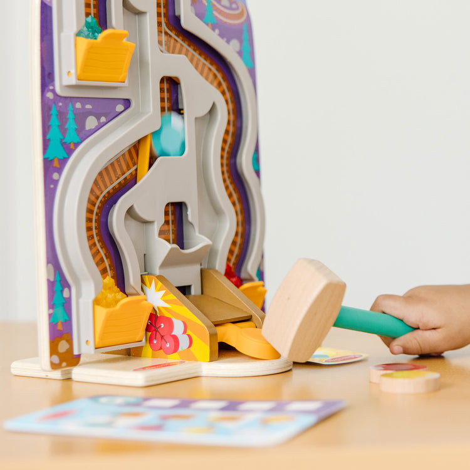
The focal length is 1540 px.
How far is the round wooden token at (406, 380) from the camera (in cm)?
110.6
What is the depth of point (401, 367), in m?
1.161
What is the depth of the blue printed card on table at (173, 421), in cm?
101.7
